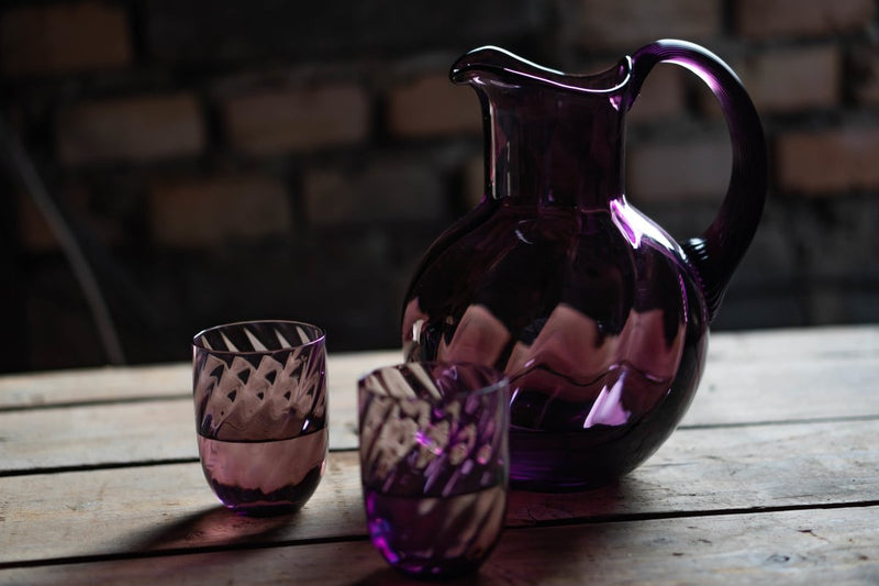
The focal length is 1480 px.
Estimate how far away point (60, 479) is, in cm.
91.9
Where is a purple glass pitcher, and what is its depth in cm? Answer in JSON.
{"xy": [580, 265], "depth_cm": 82.7}
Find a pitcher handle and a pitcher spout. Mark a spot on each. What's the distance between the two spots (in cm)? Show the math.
Pitcher handle: at (745, 163), depth ≈ 89.2 cm
Pitcher spout: at (533, 72), depth ≈ 84.7 cm
Offset in the image plane ≈ 13.9 cm
Depth offset = 89.2 - 84.7 = 4.5 cm
Total distance = √(offset in the image plane² + depth offset²) = √(13.9² + 4.5²) = 14.6 cm
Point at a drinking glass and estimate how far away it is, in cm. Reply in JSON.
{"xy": [435, 463], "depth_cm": 75.5}
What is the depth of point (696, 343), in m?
0.85
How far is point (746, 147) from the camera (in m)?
0.89
